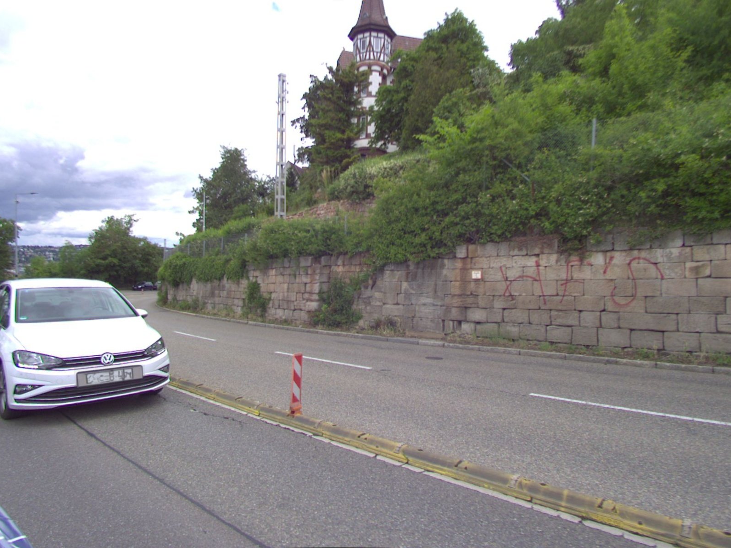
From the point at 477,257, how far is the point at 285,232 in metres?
8.15

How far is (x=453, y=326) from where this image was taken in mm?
11212

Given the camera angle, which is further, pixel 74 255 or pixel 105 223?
pixel 105 223

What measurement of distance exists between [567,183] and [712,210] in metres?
2.59

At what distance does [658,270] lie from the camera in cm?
852

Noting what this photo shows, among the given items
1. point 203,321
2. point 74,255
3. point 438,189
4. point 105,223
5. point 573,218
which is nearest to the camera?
point 573,218

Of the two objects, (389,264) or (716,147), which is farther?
(389,264)

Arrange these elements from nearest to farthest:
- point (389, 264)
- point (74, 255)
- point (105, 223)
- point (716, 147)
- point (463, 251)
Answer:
point (716, 147) → point (463, 251) → point (389, 264) → point (74, 255) → point (105, 223)

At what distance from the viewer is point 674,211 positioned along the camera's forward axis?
8685mm

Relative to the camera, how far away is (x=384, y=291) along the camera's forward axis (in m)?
12.7

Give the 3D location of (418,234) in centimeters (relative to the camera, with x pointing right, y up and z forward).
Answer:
(140, 104, 1224)

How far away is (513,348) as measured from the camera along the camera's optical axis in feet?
32.1

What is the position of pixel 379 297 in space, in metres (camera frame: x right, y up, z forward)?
(0.38, -0.63, 12.78)

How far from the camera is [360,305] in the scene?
43.6 ft

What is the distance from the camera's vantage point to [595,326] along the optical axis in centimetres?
912

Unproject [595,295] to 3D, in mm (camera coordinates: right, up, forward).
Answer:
(4444, -406, 9117)

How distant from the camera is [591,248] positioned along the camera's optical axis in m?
9.19

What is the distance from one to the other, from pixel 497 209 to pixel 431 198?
5.79 feet

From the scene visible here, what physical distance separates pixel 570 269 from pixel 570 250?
0.37 m

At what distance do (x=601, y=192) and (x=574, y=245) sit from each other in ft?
3.82

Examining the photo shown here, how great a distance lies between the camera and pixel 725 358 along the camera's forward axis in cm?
777

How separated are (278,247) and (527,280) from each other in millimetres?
9142

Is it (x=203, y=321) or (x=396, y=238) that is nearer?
(x=396, y=238)
